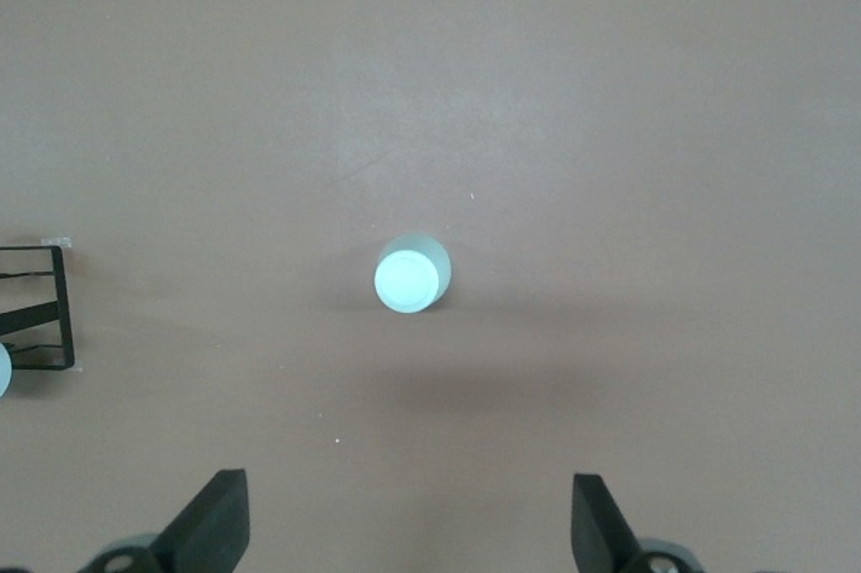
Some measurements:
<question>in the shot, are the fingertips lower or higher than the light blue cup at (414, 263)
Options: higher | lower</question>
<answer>lower</answer>
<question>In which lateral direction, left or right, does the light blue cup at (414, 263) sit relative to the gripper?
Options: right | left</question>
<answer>left</answer>
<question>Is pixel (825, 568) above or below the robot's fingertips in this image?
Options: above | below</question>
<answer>below</answer>
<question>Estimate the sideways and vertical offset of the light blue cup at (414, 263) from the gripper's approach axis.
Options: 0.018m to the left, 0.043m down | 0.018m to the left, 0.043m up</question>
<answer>0.018m to the left, 0.043m up</answer>
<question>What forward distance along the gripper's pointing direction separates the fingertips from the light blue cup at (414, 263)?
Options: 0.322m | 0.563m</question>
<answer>0.322m</answer>
